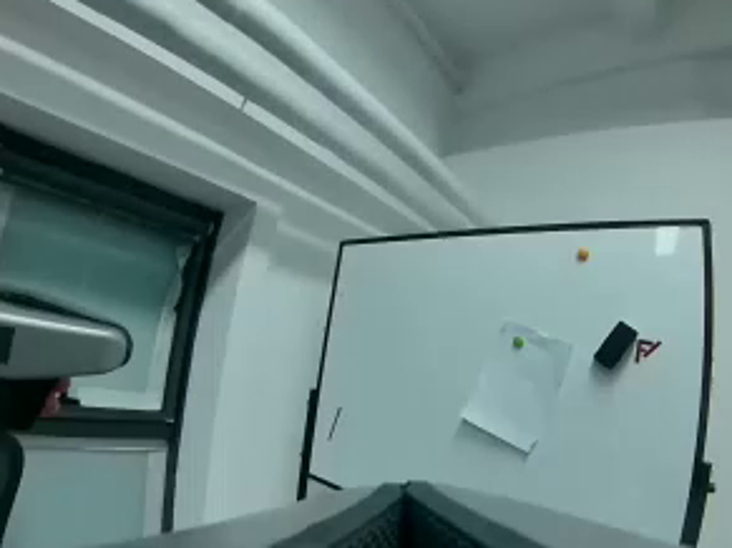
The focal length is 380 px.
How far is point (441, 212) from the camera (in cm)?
175.9
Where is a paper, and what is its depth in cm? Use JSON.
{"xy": [524, 373], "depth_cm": 96.6}
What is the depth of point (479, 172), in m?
2.056
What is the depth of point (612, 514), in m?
0.768
